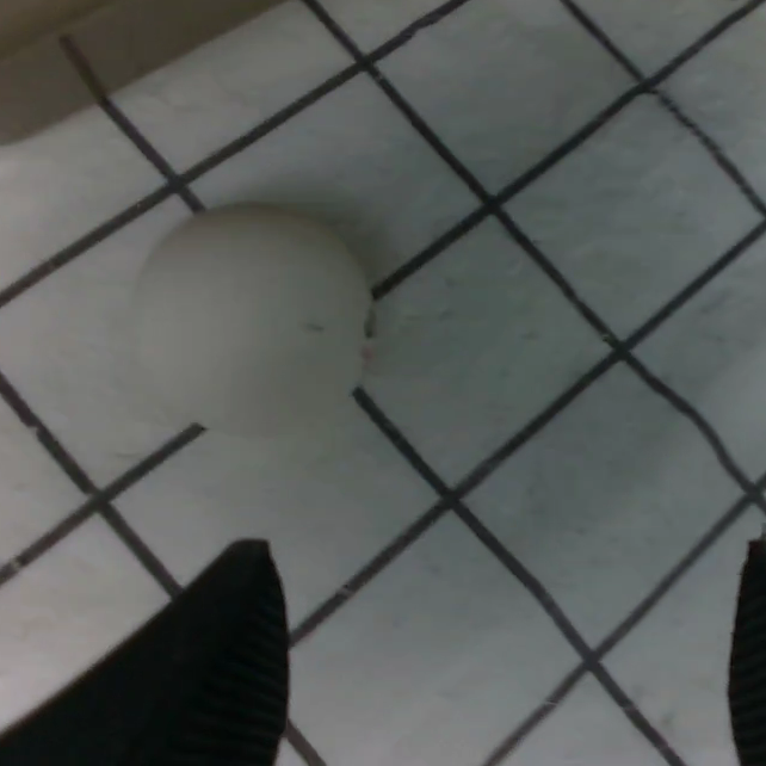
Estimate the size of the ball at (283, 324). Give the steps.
True span: about 4.0 cm
Edges: (134, 306), (366, 334)
Span in pixels = sqrt((366 - 134)^2 + (334 - 306)^2) = 234 px
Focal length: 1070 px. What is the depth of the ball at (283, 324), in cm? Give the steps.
Distance from the camera = focal length * true span / span in pixels = 1070 * 4.0 / 234 = 18.3 cm
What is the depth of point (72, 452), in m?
0.19
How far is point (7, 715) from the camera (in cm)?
17.0
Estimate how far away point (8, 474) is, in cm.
18.2
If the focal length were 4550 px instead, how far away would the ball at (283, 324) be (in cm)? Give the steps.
Distance from the camera = focal length * true span / span in pixels = 4550 * 4.0 / 234 = 77.8 cm
